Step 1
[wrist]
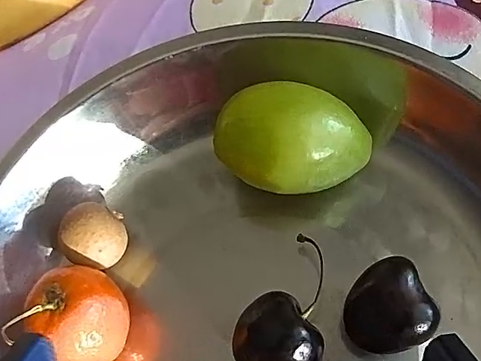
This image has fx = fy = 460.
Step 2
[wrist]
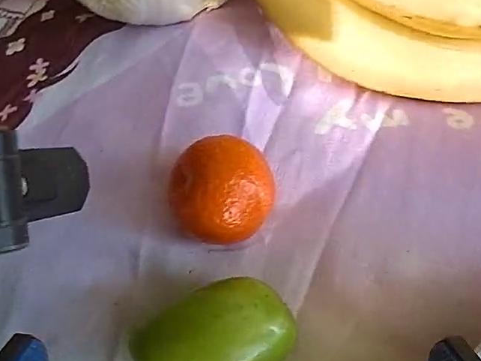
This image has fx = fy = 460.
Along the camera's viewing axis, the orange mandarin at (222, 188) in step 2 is 15.6 cm out.
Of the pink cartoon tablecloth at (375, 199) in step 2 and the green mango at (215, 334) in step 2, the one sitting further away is the pink cartoon tablecloth.
